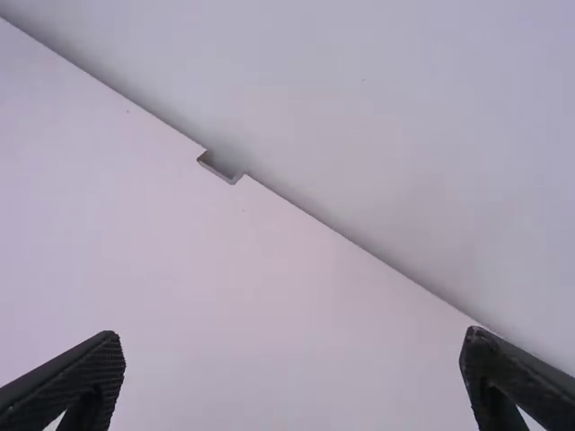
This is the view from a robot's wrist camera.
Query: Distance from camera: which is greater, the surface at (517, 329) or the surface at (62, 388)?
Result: the surface at (517, 329)
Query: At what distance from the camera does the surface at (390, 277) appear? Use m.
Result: approximately 0.478 metres
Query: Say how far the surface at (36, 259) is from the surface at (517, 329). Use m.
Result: approximately 0.590 metres
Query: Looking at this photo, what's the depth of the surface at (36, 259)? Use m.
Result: approximately 0.345 metres
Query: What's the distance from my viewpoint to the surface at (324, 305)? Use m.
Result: approximately 0.421 metres
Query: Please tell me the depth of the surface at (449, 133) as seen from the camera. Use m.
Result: approximately 0.357 metres
